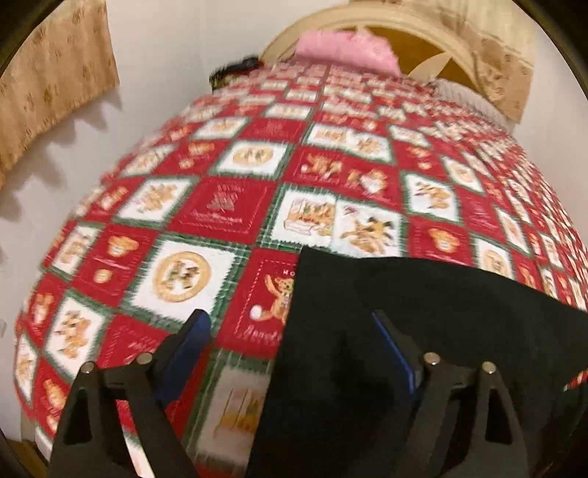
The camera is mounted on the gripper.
1. what is distance of the spot at [336, 371] to the camera
Use metres. Digits only.
0.14
2. what is distance of the spot at [100, 184] to the camera
Use metres. Digits only.
0.27
3. what is distance of the spot at [204, 72] to the camera
Use metres. Digits only.
1.34
4. what is distance of the spot at [92, 268] to the camera
Use metres. Digits only.
0.18
5. what is distance of the spot at [174, 256] to the camera
Use metres. Digits only.
0.19
6. what is distance of the spot at [431, 122] to the camera
Use metres. Digits only.
0.48
